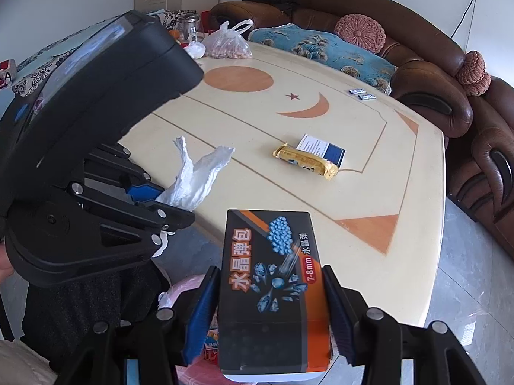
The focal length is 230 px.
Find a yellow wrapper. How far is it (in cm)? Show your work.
Position in the image: (306, 160)
Opposite edges: (277, 148), (336, 173)
Span in pixels = √((336 − 277)² + (173 − 148)²) = 64 px
Actual span ≈ 11.2 cm
Distance = focal length × actual span / span in pixels = 230 × 11.2 / 64 = 40.2 cm
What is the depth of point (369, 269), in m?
0.312
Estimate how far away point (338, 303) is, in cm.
8.6
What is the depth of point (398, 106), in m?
0.660
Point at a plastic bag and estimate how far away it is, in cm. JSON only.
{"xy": [226, 43], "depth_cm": 65.2}
